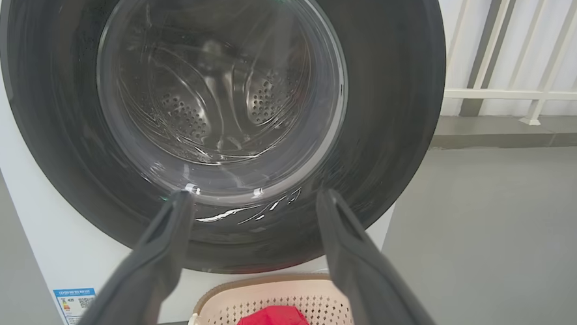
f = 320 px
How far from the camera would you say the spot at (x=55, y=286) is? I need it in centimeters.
Maybe 50.3 centimetres.

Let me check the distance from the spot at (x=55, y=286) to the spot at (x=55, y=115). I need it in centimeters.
Around 33.4 centimetres, point to point.

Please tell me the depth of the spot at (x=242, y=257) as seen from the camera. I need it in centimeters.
That's 48.9 centimetres.

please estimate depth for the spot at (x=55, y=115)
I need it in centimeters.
The spot at (x=55, y=115) sits about 36.2 centimetres away.

